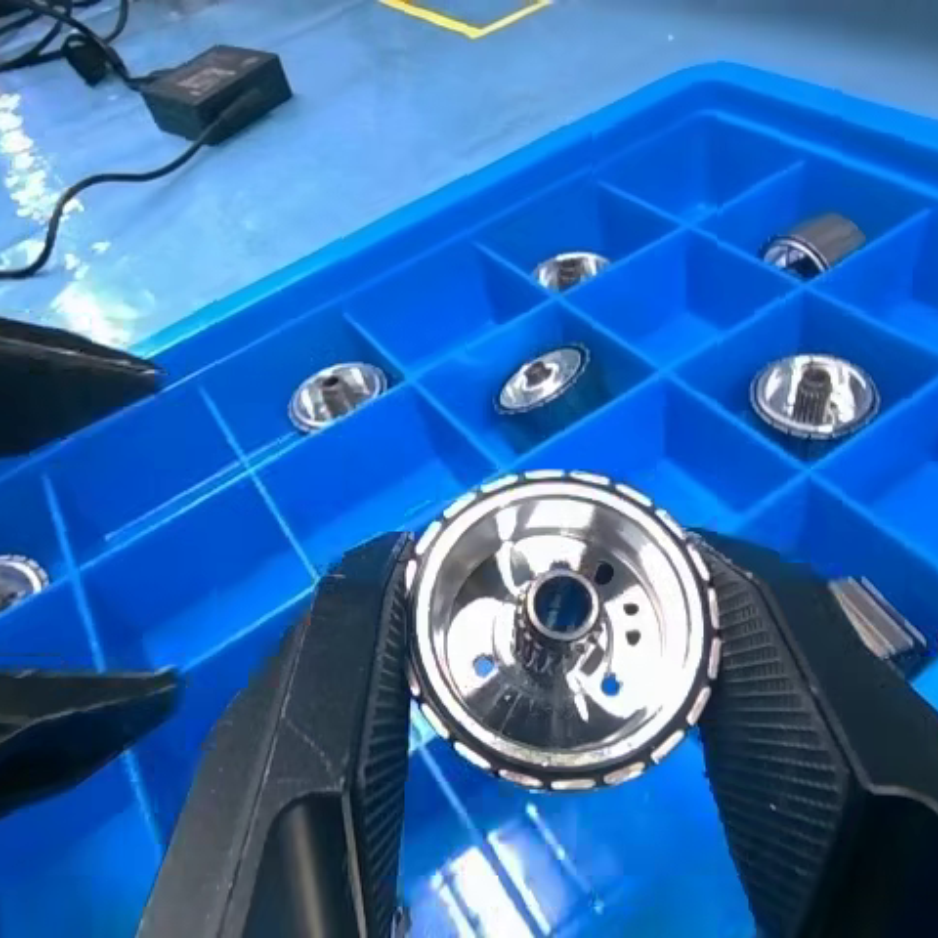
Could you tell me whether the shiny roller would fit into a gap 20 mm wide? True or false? False.
